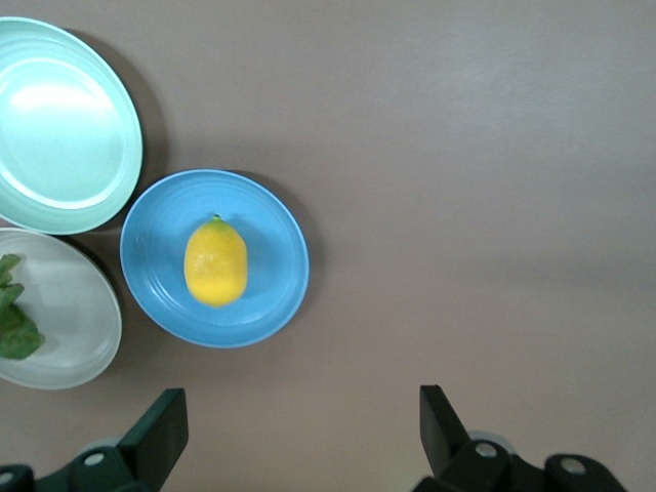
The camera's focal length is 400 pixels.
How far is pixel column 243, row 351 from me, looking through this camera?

470 millimeters

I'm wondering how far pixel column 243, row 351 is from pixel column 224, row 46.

327 millimeters

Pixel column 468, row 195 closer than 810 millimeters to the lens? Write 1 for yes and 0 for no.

1

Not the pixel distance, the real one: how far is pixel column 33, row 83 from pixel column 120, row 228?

157 millimeters

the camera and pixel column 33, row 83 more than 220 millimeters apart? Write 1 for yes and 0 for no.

1

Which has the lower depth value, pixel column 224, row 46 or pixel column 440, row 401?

pixel column 440, row 401

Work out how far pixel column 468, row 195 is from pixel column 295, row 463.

404 millimeters

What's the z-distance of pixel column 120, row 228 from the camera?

428 millimeters

